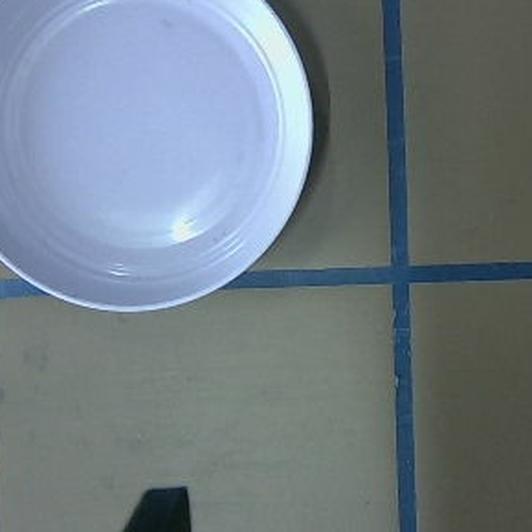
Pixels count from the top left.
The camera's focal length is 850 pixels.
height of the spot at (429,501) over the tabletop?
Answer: Its height is 0.0 centimetres.
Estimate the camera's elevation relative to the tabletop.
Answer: The camera is at 47.5 centimetres.
